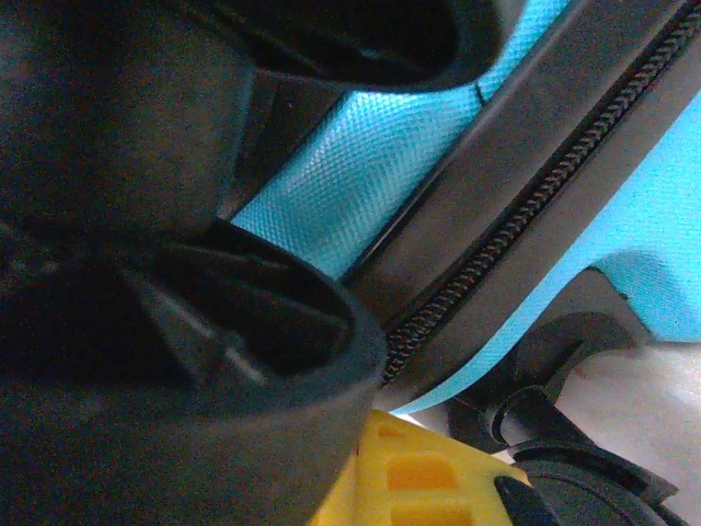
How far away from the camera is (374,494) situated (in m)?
0.060

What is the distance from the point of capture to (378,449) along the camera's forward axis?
7.2 cm

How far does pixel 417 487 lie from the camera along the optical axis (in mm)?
71

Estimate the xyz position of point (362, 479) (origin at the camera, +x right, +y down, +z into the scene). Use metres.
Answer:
(0.002, 0.032, 0.064)

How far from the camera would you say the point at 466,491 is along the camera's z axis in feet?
0.198

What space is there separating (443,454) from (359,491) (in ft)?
0.054

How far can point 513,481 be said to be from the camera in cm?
6.2

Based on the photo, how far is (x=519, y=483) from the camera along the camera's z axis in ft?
0.203

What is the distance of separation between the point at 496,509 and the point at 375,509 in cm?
1.6

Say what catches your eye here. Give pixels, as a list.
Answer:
- zipper [526,209]

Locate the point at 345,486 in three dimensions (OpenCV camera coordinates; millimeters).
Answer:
(-1, 32, 62)

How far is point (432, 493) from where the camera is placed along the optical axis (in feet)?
0.198

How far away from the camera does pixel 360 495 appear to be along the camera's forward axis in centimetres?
6.1
